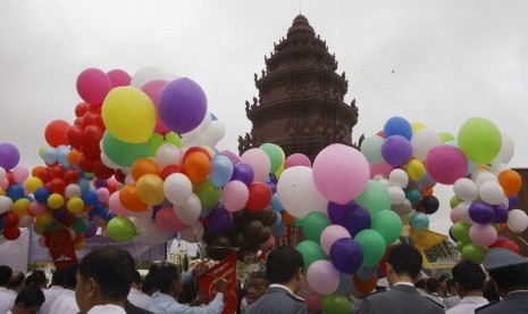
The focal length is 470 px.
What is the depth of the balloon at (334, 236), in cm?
429.3
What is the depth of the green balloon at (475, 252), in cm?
633.6
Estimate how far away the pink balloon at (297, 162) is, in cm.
689.5
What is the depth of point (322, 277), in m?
4.211
